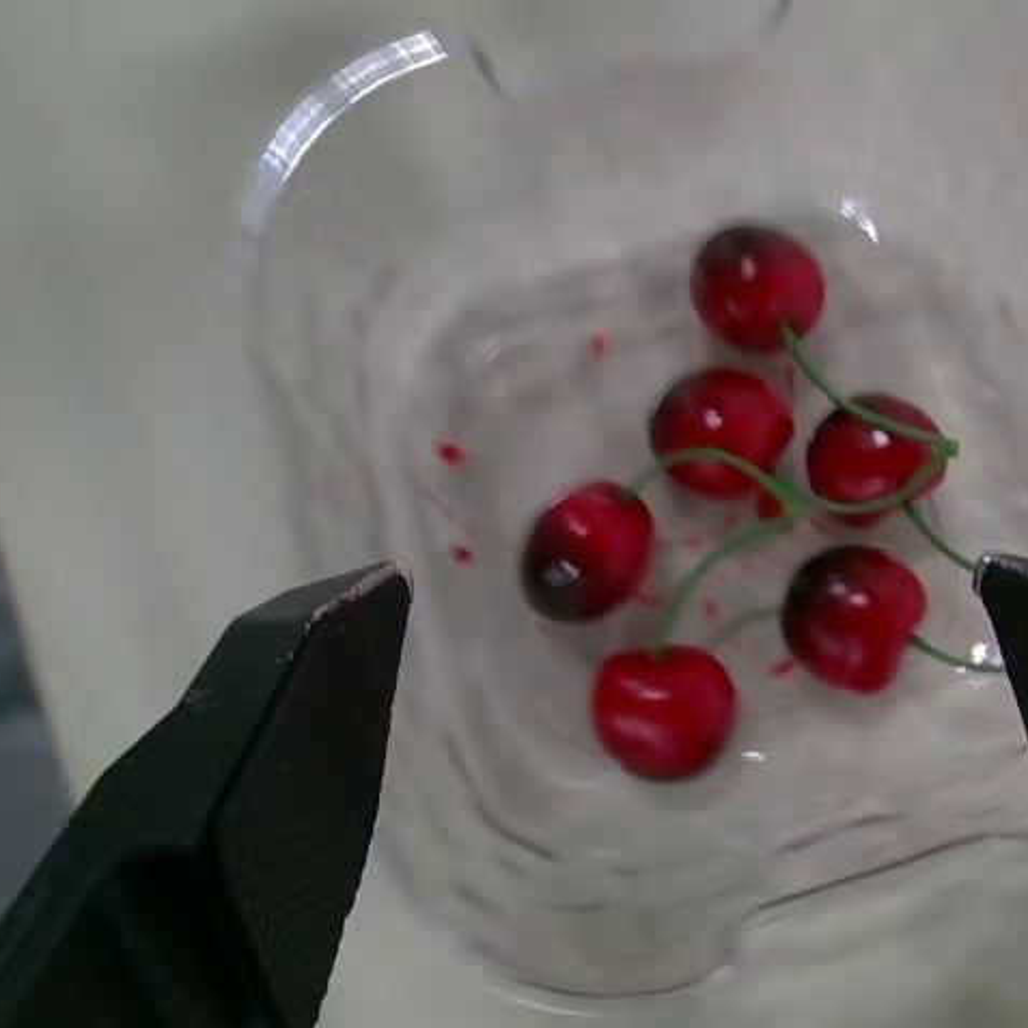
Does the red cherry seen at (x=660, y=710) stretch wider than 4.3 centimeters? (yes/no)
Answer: no
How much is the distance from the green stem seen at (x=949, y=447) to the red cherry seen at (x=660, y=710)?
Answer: 8.4 centimeters
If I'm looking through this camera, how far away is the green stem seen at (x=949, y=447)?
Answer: 18.2 centimeters
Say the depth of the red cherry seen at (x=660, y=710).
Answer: 17.8 centimeters
